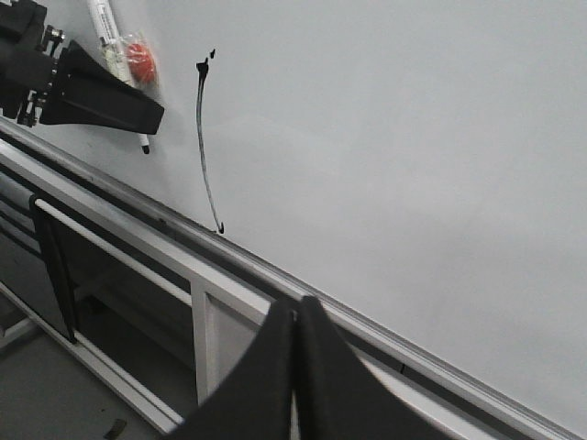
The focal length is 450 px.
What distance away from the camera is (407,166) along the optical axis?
0.840 ft

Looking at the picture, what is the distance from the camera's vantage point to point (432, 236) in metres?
0.27

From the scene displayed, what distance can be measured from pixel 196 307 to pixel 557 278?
0.33 m

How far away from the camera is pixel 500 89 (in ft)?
0.70

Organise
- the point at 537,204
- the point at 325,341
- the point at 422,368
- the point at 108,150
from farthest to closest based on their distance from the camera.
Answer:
the point at 108,150
the point at 422,368
the point at 537,204
the point at 325,341

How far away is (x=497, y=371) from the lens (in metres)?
0.28

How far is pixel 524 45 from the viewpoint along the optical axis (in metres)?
0.20

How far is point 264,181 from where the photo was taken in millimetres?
328

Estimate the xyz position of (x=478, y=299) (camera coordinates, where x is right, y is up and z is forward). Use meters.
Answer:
(0.107, -0.052, 0.267)

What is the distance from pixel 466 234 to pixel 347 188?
7.7 cm

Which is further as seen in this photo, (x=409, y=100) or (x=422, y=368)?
(x=422, y=368)

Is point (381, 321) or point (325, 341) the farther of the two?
point (381, 321)

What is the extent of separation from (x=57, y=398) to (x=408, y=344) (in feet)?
3.73

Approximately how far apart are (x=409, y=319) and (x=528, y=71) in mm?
171

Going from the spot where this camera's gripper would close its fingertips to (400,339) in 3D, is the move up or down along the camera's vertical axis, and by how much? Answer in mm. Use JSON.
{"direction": "down", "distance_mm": 59}

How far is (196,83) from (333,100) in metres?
0.12

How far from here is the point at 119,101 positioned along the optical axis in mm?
307

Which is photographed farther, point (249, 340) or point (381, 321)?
point (249, 340)

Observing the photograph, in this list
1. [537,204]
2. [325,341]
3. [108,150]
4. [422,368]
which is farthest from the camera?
[108,150]

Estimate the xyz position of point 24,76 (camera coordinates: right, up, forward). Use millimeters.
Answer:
(-159, 78, 264)

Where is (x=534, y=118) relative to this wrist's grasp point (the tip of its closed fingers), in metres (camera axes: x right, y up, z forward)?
(0.111, 0.075, 0.096)

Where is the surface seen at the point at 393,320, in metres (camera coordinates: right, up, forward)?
(0.067, -0.076, 0.313)

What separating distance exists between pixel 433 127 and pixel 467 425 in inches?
8.85

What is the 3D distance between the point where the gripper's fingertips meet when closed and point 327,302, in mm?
231

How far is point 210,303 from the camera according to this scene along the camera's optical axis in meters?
0.46

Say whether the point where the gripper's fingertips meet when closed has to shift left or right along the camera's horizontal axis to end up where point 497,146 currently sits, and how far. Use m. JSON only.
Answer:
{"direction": "right", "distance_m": 0.099}

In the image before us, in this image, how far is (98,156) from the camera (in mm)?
448
